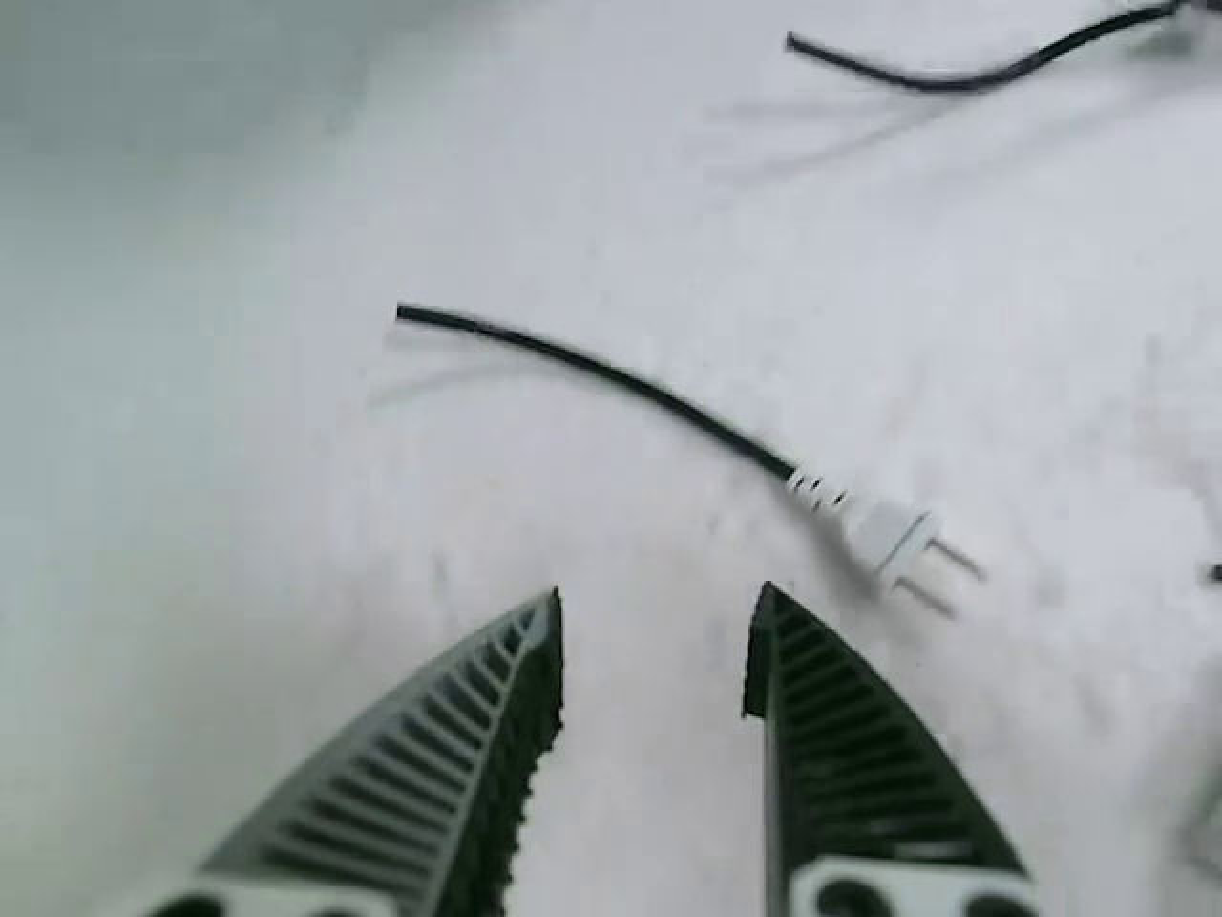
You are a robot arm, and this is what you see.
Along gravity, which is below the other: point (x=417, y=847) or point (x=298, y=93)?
point (x=298, y=93)
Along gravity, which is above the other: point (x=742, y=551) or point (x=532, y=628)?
point (x=532, y=628)
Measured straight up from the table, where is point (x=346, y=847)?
13.4 cm
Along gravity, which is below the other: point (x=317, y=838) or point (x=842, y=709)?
point (x=842, y=709)
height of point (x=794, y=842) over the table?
12.5 cm
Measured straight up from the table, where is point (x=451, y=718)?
12.0 cm
